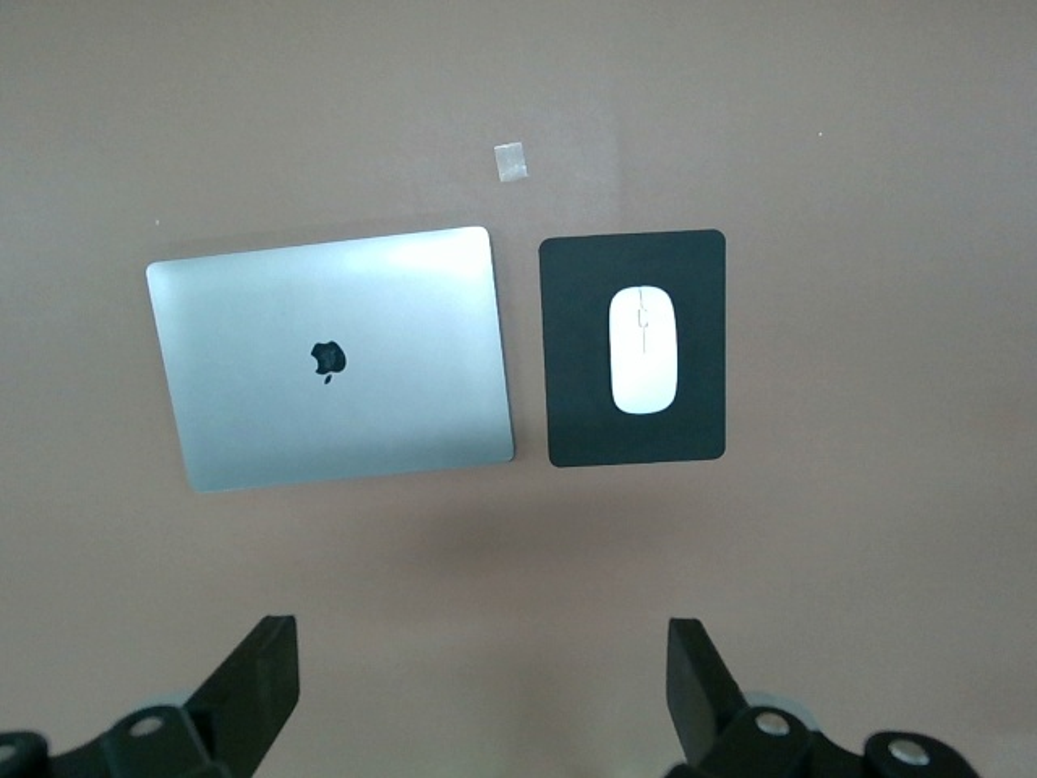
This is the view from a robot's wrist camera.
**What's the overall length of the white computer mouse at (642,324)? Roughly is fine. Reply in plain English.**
End to end, the white computer mouse at (642,324) spans about 114 millimetres.

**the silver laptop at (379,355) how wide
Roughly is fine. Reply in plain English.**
The real-world width of the silver laptop at (379,355) is close to 208 millimetres.

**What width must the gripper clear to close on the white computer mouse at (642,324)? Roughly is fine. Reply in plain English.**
The white computer mouse at (642,324) is approximately 60 millimetres in width.

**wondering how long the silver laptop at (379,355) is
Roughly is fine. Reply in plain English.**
The physical length of the silver laptop at (379,355) comes to roughly 303 millimetres.

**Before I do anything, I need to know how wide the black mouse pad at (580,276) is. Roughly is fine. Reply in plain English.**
The real-world width of the black mouse pad at (580,276) is close to 161 millimetres.

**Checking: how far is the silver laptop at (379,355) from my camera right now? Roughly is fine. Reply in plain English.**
The silver laptop at (379,355) appears at a camera distance of 554 millimetres.

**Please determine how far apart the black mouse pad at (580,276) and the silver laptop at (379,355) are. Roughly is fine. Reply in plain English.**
A string stretched from the black mouse pad at (580,276) to the silver laptop at (379,355) would measure 190 millimetres.

